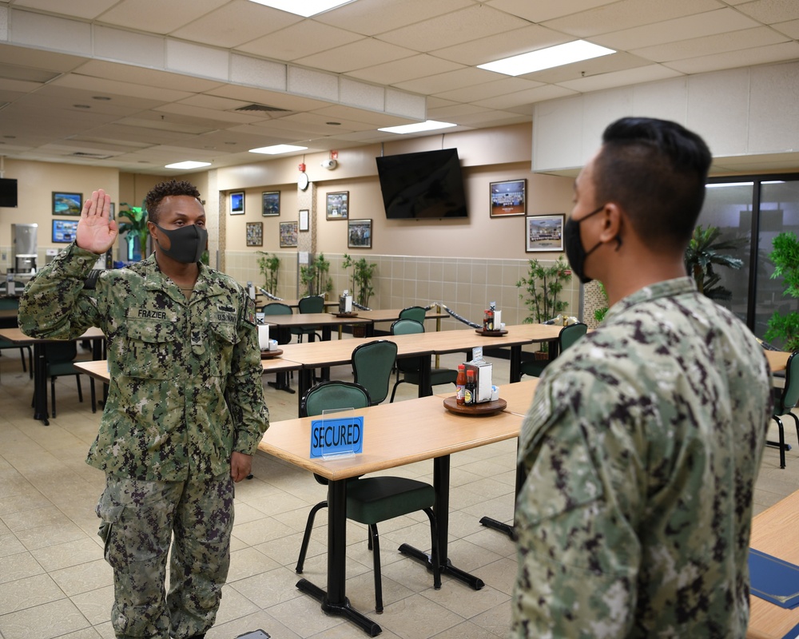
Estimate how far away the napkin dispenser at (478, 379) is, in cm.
367.0
